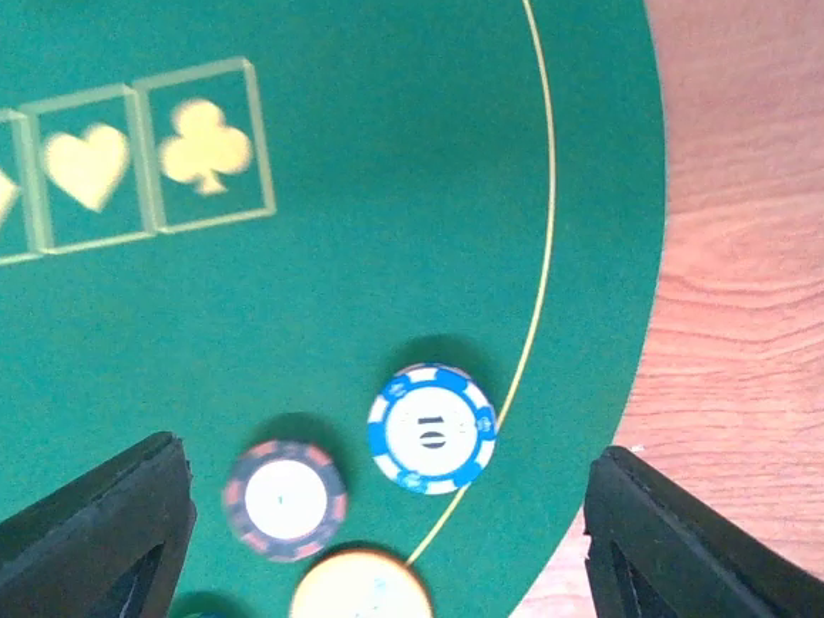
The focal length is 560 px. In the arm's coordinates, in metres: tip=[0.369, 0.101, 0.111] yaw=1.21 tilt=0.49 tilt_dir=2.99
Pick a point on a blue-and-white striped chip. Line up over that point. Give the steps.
Blue-and-white striped chip: at (431, 425)
Going straight down, the gripper lands at: (423, 389)
Gap right in the picture ~ 0.003 m
Gap up in the picture ~ -0.012 m
Picture right, in the arm's axes = (cos(yaw), sin(yaw)) = (cos(1.21), sin(1.21)) = (0.353, 0.936)
Picture up, in the arm's axes = (-sin(yaw), cos(yaw)) = (-0.936, 0.353)
Move = gap right * picture right + gap up * picture up = 0.003 * (0.353, 0.936) + (-0.012) * (-0.936, 0.353) = (0.012, -0.001) m
Goal = tip + move = (0.369, 0.101) + (0.012, -0.001) = (0.381, 0.100) m
Length of the move = sqrt(0.012**2 + (-0.001)**2) = 0.012 m
Already lined up (within 0.02 m)? 0.012 < 0.02, so yes
